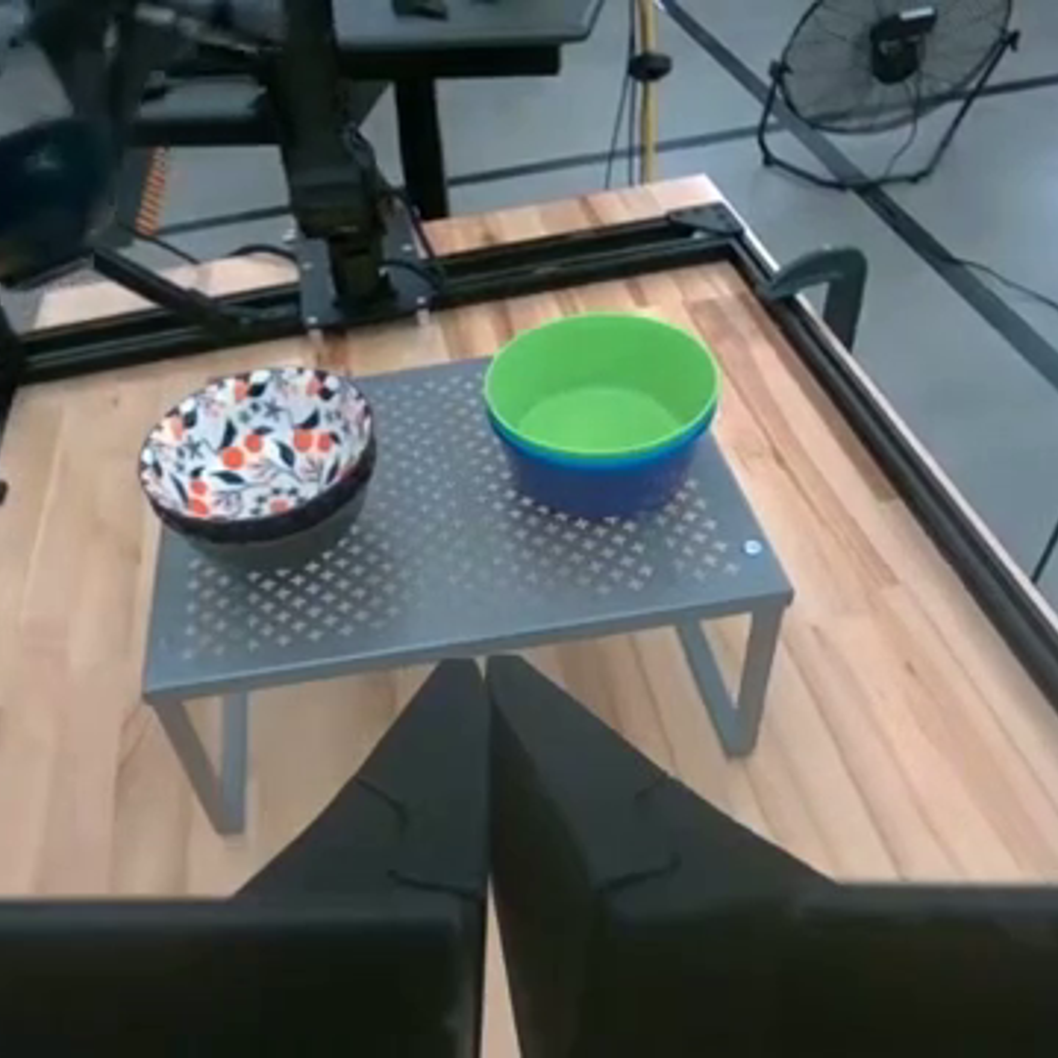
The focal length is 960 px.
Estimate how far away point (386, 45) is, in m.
1.09
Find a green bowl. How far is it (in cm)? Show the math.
Position in the image: (598, 380)
Endpoints: (486, 387), (718, 387)
Size in pixels = 718 - 486 = 232 px
True size: about 11.8 cm
Distance from the camera = focal length * true size / size in pixels = 960 * 11.8 / 232 = 48.8 cm
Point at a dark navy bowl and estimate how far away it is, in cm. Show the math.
Position in the image: (612, 486)
Endpoints: (512, 465), (689, 465)
Size in pixels = 689 - 512 = 177 px
True size: about 8.8 cm
Distance from the camera = focal length * true size / size in pixels = 960 * 8.8 / 177 = 47.7 cm
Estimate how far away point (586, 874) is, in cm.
6.6
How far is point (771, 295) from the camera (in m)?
0.86
